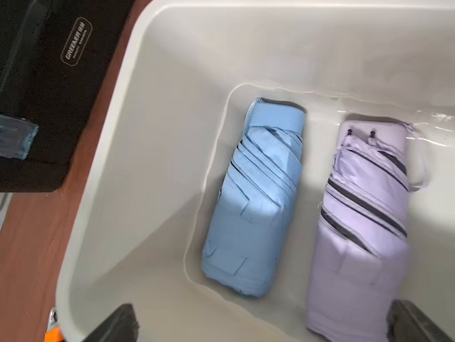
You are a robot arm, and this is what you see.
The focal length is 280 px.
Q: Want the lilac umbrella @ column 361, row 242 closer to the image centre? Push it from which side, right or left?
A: Right
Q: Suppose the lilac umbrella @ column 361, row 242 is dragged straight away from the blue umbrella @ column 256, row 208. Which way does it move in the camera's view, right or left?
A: Right
